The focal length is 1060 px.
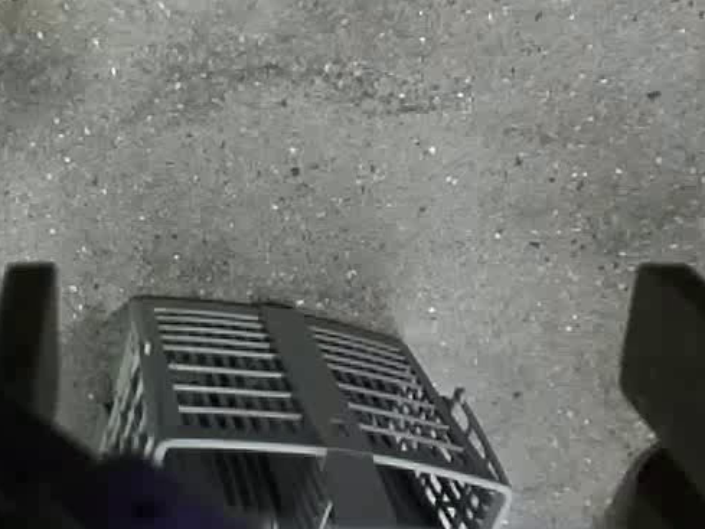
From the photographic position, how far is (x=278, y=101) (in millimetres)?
470

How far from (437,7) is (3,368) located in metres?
0.38

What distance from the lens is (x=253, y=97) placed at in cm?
46.5

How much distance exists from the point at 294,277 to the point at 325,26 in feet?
0.41

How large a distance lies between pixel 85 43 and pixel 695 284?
0.33 m

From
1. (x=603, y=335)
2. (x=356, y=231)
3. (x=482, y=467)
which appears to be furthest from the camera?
(x=603, y=335)

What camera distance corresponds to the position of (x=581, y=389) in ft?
1.97

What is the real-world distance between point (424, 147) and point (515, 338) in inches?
4.90

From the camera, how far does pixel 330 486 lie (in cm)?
40.6

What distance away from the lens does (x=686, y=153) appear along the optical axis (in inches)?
21.54

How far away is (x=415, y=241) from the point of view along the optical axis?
0.53 meters

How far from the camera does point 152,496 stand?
9.3cm

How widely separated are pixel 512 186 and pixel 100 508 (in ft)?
1.48

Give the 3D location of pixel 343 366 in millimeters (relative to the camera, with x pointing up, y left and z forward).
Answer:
(-46, 5, 490)

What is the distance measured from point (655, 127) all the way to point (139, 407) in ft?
0.91

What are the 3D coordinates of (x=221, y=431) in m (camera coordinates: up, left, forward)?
(-0.064, 0.050, 0.407)

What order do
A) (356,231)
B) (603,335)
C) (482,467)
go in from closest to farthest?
(482,467)
(356,231)
(603,335)

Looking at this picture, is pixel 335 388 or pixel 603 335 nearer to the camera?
pixel 335 388

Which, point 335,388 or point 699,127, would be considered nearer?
point 335,388

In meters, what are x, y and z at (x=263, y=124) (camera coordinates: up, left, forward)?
(0.063, 0.040, 0.473)

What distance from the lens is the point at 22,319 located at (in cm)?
13.2

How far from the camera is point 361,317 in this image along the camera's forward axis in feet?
1.77

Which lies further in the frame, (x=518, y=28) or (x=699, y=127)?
(x=699, y=127)
